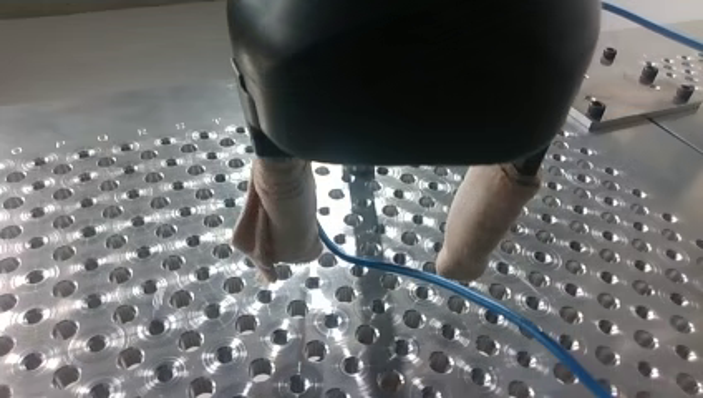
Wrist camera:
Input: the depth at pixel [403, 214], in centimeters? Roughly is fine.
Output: 24
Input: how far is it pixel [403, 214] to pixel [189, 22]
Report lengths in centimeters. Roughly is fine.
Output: 26
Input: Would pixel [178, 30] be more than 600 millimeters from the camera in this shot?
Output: no
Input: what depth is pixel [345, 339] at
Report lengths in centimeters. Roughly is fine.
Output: 19
